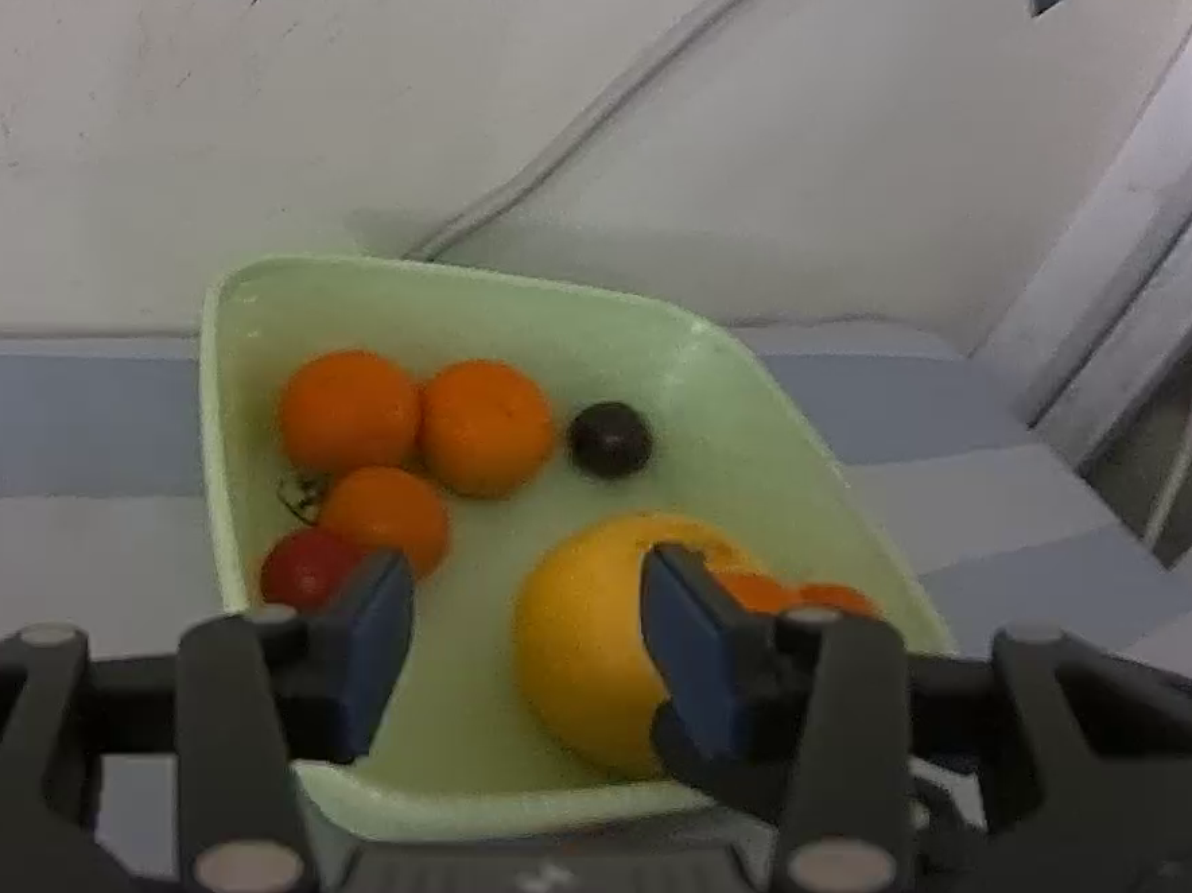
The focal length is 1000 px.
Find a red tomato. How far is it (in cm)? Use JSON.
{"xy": [306, 567], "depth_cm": 21.8}
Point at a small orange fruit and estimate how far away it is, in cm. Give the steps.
Pixel: (381, 507)
Edges: (336, 484), (447, 543)
Span in the image = √((447 − 336)² + (543 − 484)²) = 126 px
Physical span ≈ 3.1 cm
Depth = focal length × physical span ÷ span in the image = 1000 × 3.1 ÷ 126 = 24.6 cm
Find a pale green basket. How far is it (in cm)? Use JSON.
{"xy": [464, 763], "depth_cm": 21.8}
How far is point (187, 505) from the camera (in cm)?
25.1
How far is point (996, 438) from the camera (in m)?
0.443
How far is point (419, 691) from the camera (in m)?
0.230
